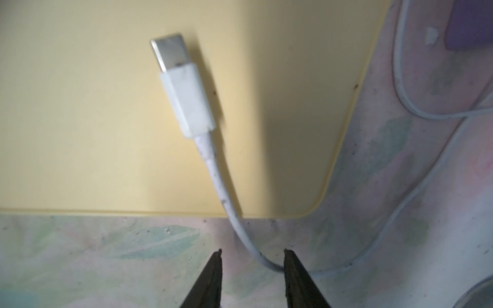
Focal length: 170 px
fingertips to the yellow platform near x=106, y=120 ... 8.8 cm
